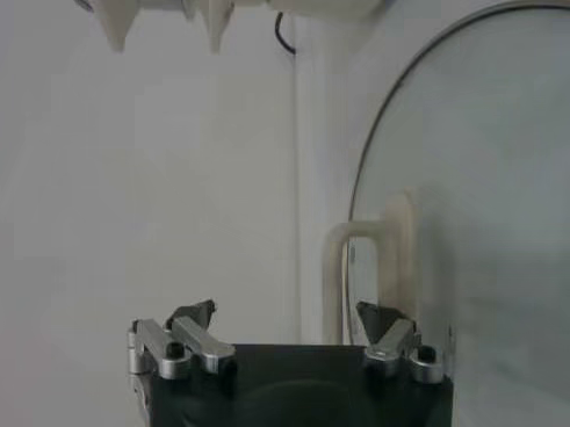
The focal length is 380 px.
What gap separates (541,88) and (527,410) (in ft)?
0.466

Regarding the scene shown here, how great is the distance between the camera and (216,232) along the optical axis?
0.544m

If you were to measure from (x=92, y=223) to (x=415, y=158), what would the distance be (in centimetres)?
44.1

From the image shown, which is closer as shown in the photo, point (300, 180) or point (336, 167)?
point (336, 167)

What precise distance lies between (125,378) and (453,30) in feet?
1.773

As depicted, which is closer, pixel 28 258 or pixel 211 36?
pixel 211 36

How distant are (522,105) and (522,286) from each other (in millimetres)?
81

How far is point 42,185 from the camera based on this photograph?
510mm

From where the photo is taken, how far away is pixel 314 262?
1.575ft

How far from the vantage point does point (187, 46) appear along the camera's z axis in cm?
55.7

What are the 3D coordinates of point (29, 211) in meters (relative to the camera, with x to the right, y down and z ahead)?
(-0.346, -0.002, 0.505)

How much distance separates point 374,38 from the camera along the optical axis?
31.0cm

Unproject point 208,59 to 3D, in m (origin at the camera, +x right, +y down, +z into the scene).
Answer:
(-0.113, -0.227, 0.560)

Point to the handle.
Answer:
(372, 273)

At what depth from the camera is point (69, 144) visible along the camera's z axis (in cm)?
51.9

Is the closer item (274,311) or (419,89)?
(419,89)

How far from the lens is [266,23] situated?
581 millimetres

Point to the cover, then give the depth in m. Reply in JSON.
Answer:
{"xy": [518, 233], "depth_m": 0.176}

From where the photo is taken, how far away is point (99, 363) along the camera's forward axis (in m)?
0.507
